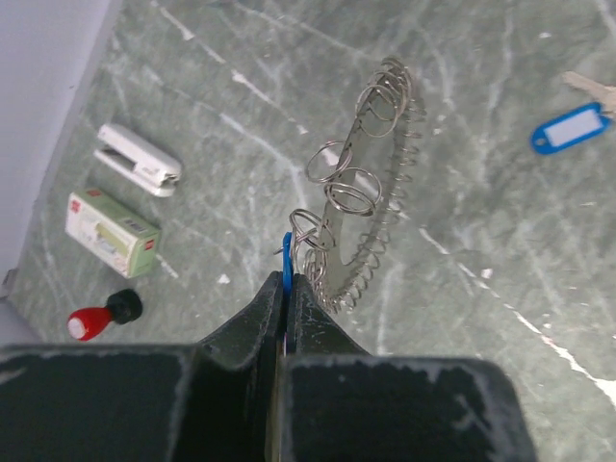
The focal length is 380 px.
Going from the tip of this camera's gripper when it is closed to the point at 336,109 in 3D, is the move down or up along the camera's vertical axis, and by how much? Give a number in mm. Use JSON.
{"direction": "up", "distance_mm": 127}

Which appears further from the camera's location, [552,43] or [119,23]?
[119,23]

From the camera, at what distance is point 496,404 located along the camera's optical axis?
3.1cm

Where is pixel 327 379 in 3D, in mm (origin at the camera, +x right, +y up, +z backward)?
(2, -13, -33)

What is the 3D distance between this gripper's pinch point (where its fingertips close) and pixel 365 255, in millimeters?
196

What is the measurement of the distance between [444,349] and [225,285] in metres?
0.23

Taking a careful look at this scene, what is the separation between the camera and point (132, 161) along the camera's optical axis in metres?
0.41

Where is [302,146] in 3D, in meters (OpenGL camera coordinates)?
(-0.004, 0.080, -0.346)

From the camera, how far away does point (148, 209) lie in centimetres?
43.5

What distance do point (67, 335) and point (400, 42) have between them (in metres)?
0.57

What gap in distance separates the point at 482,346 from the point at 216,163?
0.30 m

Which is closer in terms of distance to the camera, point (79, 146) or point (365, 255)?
point (365, 255)

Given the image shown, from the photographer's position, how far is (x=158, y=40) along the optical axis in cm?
38.6

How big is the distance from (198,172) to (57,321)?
0.35 meters

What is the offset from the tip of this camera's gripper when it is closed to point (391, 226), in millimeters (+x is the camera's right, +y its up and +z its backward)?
(72, 25, -179)

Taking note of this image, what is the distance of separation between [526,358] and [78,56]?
0.55 m

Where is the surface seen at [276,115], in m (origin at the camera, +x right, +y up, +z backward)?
(-0.028, 0.110, -0.351)

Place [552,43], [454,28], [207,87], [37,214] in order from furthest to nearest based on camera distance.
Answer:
1. [37,214]
2. [207,87]
3. [454,28]
4. [552,43]

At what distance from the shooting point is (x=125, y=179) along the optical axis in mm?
440

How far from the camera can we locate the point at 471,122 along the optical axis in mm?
289

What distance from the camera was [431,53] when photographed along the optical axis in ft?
0.95

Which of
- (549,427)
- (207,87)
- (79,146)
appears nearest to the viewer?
(549,427)

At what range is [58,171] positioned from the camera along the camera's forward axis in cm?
48.8

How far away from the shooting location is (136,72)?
1.328ft

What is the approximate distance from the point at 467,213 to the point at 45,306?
0.59 meters

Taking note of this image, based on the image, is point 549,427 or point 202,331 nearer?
point 549,427

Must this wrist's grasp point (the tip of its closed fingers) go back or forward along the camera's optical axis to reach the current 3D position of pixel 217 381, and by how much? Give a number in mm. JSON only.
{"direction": "back", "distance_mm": 106}
